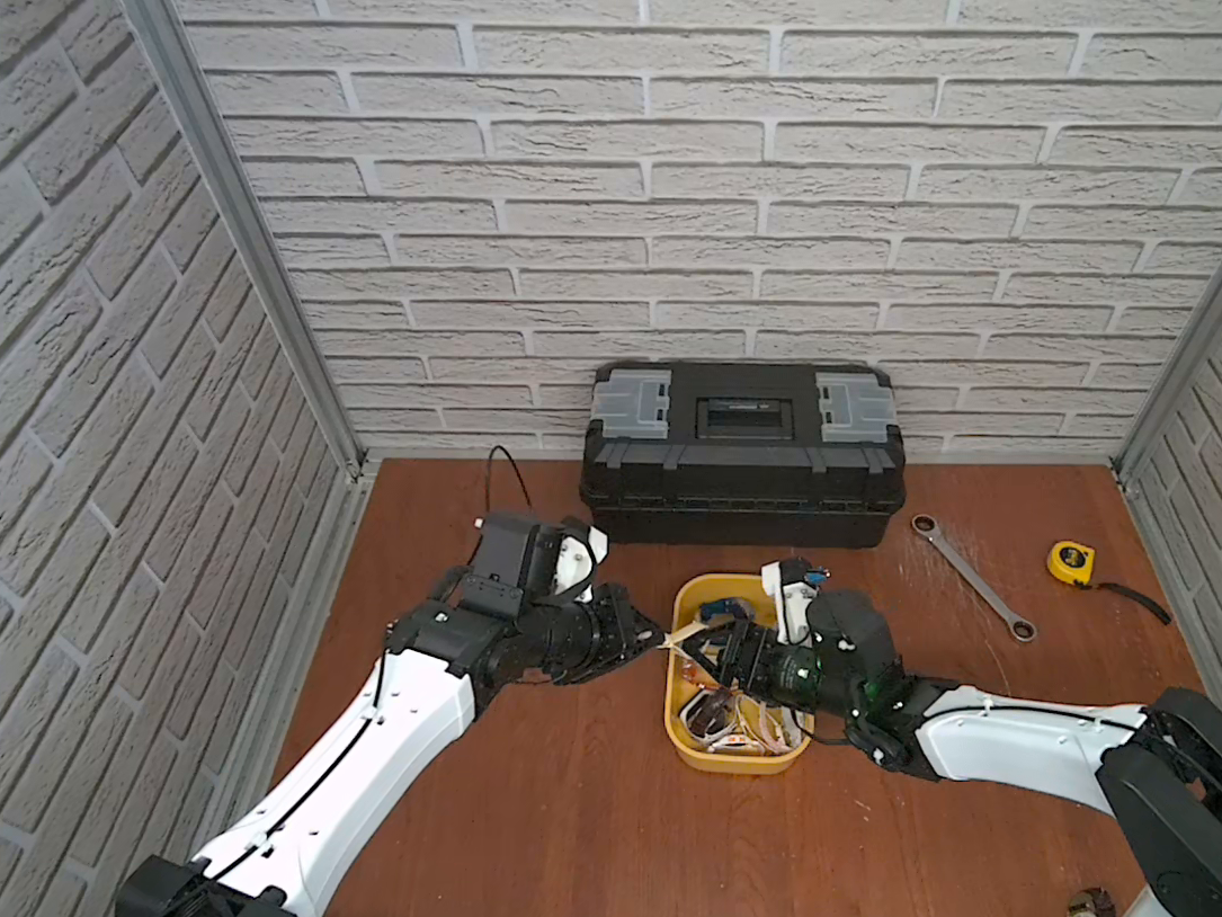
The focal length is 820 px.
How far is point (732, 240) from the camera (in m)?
1.005
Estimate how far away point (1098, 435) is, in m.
1.249
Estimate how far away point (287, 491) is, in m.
1.103
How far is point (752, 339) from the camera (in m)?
1.116
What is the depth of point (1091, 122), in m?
0.889
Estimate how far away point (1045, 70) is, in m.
0.847
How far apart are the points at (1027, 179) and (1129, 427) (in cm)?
46.7
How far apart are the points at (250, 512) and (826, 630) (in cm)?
74.1
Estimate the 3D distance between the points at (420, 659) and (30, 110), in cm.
56.5
